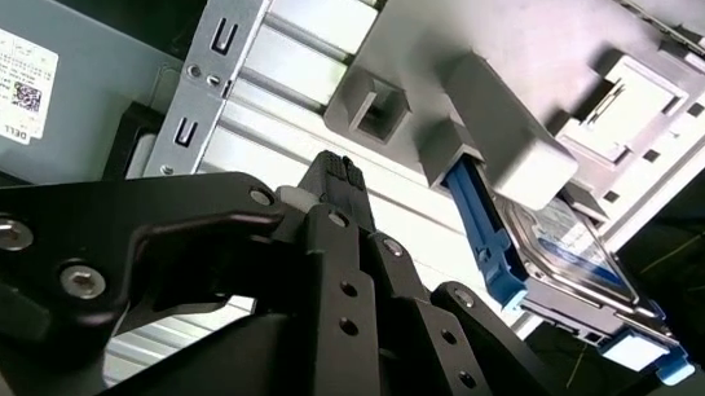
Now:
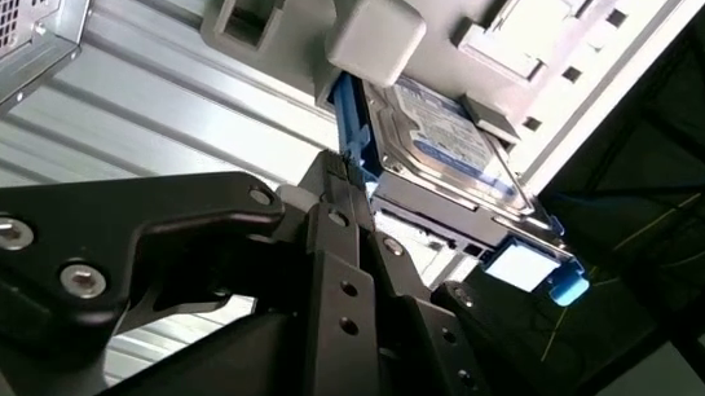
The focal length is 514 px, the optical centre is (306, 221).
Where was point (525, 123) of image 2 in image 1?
[605, 196]
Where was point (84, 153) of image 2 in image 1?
hidden
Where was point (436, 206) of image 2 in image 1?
[569, 305]
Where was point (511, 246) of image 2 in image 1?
[628, 336]
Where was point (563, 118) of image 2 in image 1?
[641, 192]
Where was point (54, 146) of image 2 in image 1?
hidden
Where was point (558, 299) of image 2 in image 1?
[665, 379]
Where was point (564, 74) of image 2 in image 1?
[645, 156]
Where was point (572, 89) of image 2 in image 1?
[652, 169]
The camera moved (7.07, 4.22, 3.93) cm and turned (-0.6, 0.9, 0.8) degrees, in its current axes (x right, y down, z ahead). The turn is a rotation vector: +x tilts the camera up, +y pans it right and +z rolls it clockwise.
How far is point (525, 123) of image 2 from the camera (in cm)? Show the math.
In image 1: (605, 196)
Lens distortion: small
With the camera's turn undone = (605, 196) rotated by (0.6, -0.9, -0.8) degrees = (594, 187)
Parallax in x = 594 - 525 = 69 px
Pixels from centre = 594 - 306 = 288 px
Depth = (focal length * move right - pixels from centre * move ahead) / parallax = (514 * 7.07 - 288 * 3.93) / 69 = (3633.98 - 1131.84) / 69 = 2502.14 / 69 = 36.3 cm
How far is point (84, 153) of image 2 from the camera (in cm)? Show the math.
In image 1: hidden, so can't triangulate
Depth by eye ≈ 37.2 cm
